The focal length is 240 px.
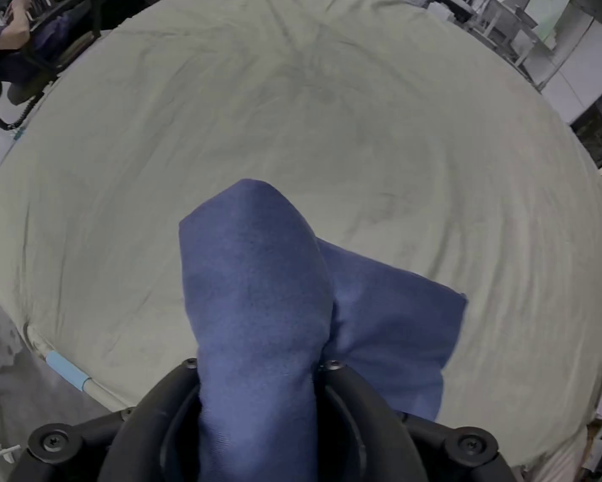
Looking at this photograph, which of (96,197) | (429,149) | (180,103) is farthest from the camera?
(429,149)

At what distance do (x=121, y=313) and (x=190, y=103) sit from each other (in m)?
0.240

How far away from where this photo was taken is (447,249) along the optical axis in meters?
0.225

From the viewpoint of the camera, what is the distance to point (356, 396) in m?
0.071

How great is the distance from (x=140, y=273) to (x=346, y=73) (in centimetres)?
35.0

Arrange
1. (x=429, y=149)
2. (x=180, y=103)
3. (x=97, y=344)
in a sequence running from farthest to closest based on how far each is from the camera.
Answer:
(x=429, y=149) → (x=180, y=103) → (x=97, y=344)

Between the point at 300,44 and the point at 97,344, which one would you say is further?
the point at 300,44

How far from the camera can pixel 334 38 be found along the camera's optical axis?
0.311m

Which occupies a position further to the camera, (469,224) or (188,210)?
(469,224)

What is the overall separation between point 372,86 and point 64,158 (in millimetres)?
423

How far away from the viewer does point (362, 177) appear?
0.231 meters

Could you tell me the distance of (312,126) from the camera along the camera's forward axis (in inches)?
9.45

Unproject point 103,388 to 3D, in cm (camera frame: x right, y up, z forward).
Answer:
(-19.4, -15.3, 15.7)

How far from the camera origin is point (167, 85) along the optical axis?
0.235 m

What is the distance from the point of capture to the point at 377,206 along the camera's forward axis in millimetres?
224

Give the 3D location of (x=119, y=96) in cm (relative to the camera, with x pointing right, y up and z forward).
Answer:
(-23.6, 20.1, 22.4)

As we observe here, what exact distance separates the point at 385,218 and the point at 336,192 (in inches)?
2.06

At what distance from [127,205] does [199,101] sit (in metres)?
0.144

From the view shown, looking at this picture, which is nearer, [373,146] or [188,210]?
[188,210]

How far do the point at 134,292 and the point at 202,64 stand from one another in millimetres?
299

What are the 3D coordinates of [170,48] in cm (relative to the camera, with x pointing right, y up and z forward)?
(-18.7, 30.5, 25.9)

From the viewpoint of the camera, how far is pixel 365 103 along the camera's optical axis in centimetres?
26.6

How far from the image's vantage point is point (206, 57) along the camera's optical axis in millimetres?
256
